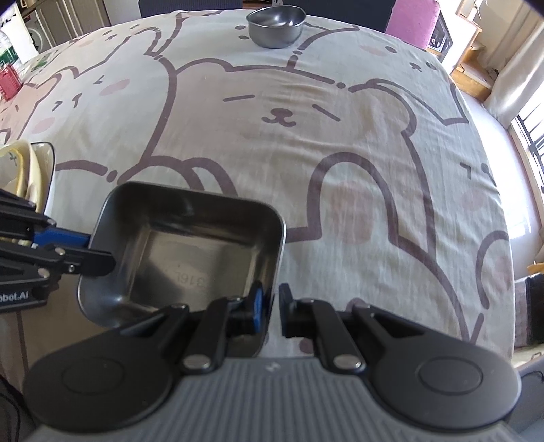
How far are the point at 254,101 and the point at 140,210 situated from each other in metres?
0.185

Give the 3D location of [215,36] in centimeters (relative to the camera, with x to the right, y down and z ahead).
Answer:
(-9.6, -32.9, 32.8)

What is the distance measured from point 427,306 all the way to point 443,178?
15.5 cm

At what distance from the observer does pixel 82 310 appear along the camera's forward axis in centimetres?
12.9

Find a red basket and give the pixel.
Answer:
[10, 85]

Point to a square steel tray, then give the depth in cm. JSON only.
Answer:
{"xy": [190, 245], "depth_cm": 18.2}

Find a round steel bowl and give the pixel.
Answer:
(275, 24)

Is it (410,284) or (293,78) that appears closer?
(410,284)

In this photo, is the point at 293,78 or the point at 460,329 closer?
the point at 460,329

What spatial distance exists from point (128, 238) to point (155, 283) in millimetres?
41

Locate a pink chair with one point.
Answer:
[411,20]

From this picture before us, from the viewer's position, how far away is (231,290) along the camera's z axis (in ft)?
0.559

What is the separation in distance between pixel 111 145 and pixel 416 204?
1.139 ft

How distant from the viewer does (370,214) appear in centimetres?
22.5

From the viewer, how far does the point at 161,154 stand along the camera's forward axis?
0.781ft

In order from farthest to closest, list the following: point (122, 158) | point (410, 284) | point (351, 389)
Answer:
1. point (122, 158)
2. point (410, 284)
3. point (351, 389)

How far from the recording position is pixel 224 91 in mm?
274

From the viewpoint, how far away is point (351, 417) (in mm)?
38

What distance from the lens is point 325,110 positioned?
269mm

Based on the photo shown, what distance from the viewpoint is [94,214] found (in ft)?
0.694

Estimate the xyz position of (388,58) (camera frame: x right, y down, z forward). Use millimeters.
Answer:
(204, -304, 335)
